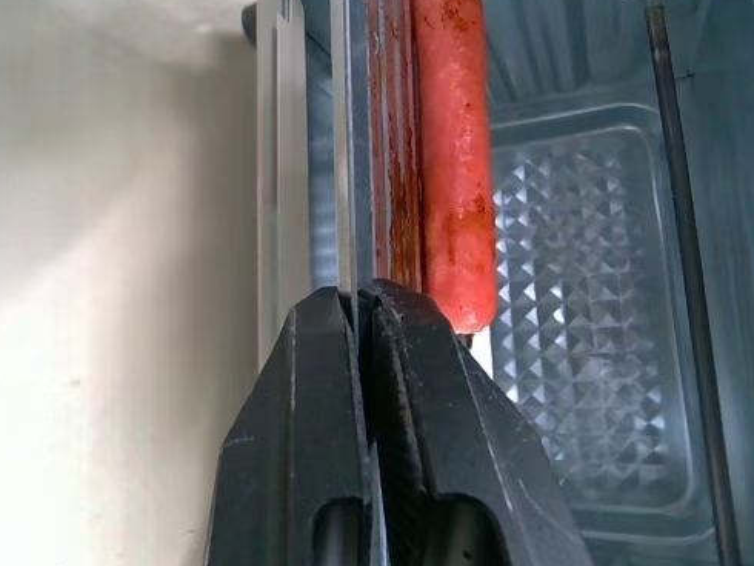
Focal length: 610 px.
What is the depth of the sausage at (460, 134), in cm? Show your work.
True size ≈ 1.6 cm
Edge pixels: (420, 136), (488, 133)
Size in pixels = sqrt((488 - 420)^2 + (136 - 133)^2) = 68 px
Depth = focal length * true size / size in pixels = 610 * 1.6 / 68 = 14.4 cm
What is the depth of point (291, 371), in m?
0.070
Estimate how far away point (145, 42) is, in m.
0.219
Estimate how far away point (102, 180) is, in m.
0.191
